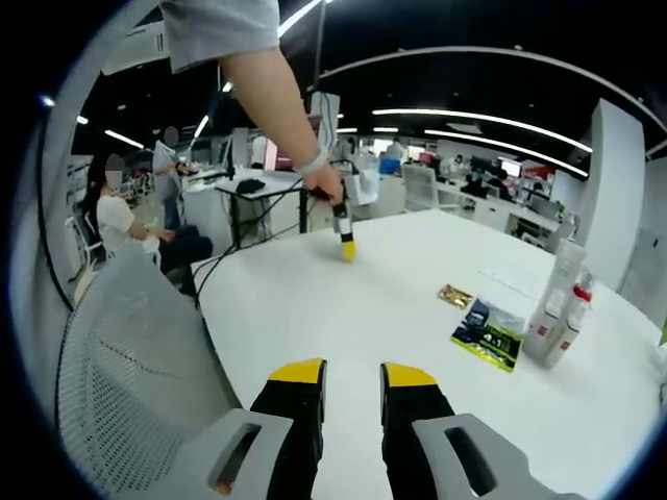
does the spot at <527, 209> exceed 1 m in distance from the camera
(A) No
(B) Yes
B
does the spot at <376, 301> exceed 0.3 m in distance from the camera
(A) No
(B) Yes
B
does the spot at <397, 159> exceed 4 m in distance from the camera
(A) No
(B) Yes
A
